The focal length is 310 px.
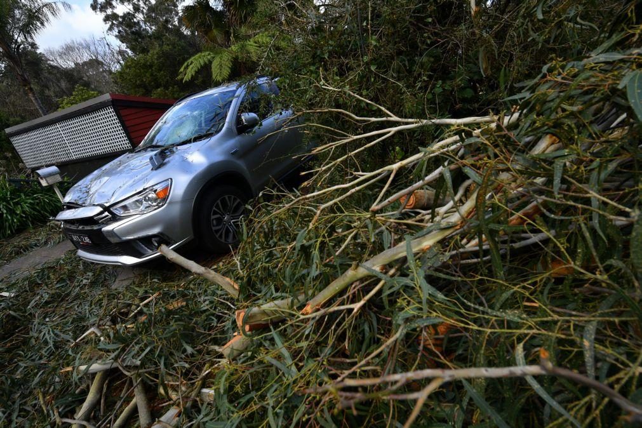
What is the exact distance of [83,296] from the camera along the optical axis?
3406 millimetres

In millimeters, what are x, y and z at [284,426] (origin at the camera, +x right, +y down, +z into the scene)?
(-145, 850, 1244)

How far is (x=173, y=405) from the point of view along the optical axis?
1768mm

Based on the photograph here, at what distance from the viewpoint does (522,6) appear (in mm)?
2215

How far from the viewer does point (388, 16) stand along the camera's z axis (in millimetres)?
2555

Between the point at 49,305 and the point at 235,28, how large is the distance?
3950mm

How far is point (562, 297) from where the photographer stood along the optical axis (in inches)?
41.3

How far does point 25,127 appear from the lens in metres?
11.0

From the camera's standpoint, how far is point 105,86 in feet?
122

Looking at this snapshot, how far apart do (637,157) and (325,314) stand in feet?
3.88

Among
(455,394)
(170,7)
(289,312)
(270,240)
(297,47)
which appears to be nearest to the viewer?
(455,394)

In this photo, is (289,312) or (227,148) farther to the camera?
(227,148)

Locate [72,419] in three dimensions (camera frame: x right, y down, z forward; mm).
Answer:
(-1531, 1263, 1911)

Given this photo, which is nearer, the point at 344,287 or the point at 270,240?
the point at 344,287

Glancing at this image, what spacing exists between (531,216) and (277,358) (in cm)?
118

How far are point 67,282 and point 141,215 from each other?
1638 millimetres

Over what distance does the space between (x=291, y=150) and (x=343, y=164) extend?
1.99m

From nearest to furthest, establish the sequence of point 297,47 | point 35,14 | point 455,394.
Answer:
point 455,394 → point 297,47 → point 35,14

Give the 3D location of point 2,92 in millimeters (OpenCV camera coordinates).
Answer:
(-26158, -9979, 25500)

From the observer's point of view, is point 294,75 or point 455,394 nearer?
point 455,394

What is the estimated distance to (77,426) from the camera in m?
1.85

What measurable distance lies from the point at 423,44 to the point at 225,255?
9.74ft

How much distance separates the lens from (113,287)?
135 inches
